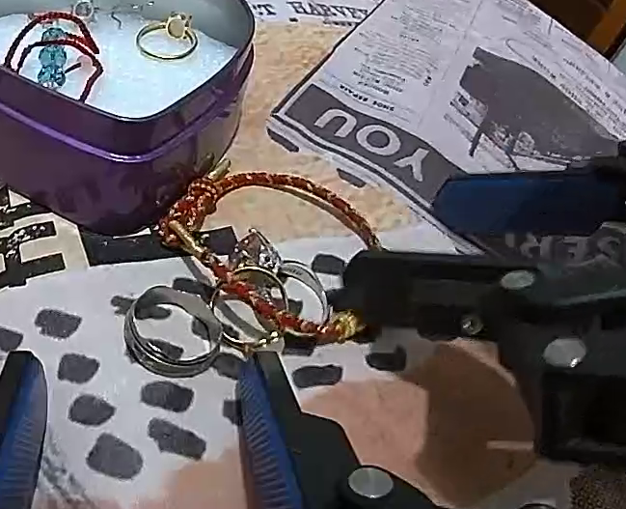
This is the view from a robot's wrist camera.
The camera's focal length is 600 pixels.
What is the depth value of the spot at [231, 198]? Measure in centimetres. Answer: around 16.5 centimeters
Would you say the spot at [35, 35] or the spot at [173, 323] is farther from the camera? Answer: the spot at [35, 35]
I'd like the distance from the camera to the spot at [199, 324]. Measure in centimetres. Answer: around 13.1 centimeters
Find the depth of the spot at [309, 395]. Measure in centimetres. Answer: around 12.7 centimeters
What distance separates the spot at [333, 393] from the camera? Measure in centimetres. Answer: around 12.9 centimeters
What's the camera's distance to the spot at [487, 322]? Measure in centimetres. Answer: around 11.5 centimeters
